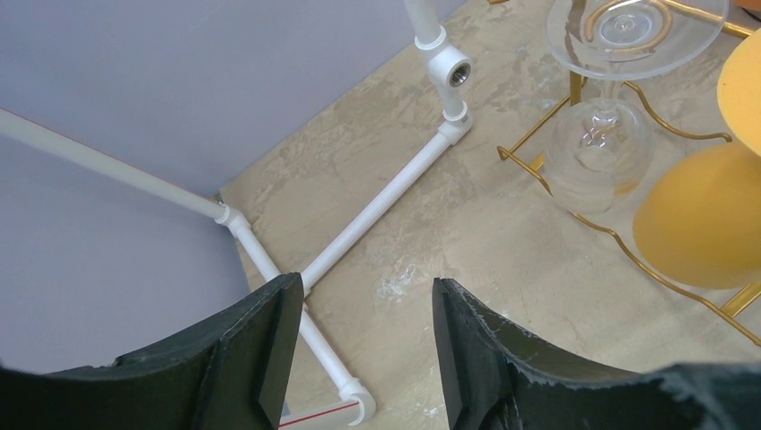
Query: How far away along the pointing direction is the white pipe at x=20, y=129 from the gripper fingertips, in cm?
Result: 24.3 centimeters
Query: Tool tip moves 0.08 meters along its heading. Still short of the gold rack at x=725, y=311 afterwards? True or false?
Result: true
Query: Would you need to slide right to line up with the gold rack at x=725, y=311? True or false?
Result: true
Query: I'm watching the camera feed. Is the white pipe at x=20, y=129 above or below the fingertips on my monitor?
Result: above
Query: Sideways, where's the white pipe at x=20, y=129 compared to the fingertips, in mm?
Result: left: 359 millimeters
